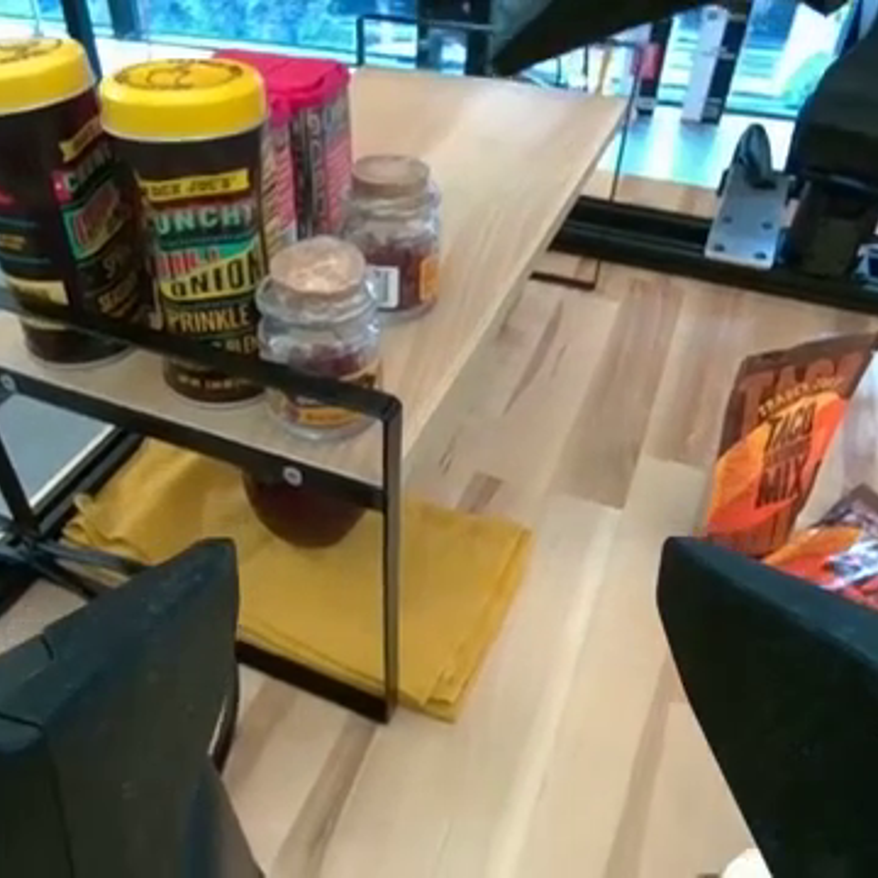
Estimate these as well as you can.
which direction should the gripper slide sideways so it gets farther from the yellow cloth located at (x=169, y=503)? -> right
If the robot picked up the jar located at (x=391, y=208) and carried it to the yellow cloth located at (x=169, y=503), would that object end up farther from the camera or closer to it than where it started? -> farther
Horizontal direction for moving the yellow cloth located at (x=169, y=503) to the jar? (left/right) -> right
